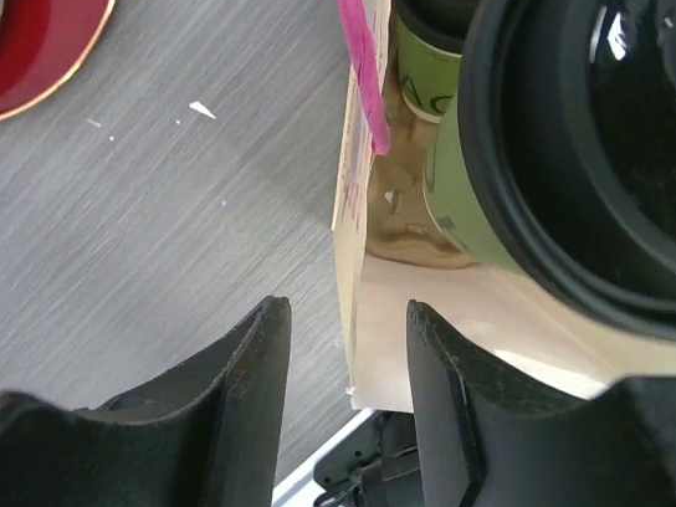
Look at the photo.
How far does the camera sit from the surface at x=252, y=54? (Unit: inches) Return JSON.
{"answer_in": 15}

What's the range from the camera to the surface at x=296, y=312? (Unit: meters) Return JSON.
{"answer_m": 0.43}

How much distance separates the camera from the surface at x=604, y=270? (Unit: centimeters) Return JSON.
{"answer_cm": 8}

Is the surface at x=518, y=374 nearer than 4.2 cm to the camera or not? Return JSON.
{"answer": false}

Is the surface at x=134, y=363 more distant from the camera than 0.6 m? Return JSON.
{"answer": false}

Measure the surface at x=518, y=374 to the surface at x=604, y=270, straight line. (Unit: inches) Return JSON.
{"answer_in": 1}

